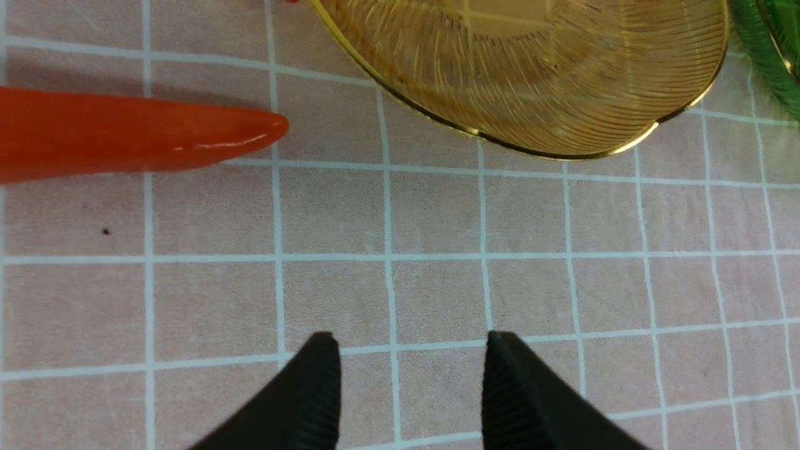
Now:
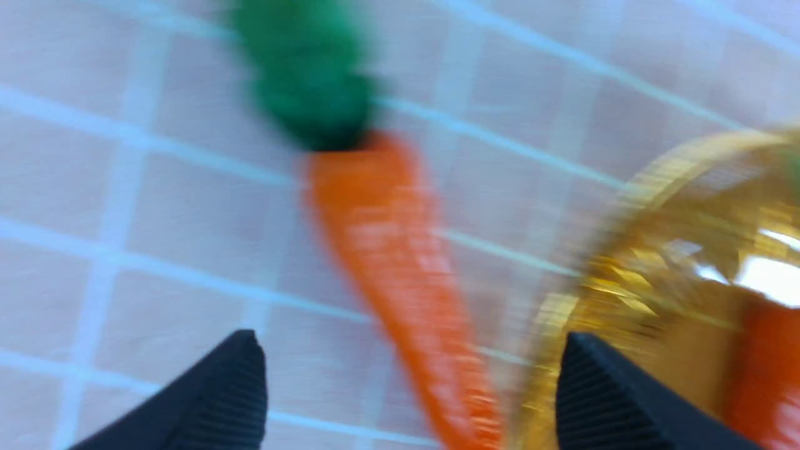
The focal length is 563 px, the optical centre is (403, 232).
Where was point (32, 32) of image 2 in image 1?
out of view
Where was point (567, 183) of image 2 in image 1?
out of view
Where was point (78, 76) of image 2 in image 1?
out of view
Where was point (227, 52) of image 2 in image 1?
out of view
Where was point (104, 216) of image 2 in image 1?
out of view
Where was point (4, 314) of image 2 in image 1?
out of view
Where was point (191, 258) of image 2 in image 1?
out of view
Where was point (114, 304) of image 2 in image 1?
out of view
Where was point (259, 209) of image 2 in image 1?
out of view
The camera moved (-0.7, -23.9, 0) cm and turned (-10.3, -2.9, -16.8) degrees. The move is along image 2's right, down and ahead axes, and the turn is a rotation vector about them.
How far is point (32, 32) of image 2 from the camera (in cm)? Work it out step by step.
In image 1: out of view, so can't triangulate
Depth by eye ≈ 16.9 cm
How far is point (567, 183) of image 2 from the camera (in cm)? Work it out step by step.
In image 1: out of view, so can't triangulate
Depth by eye ≈ 23.3 cm
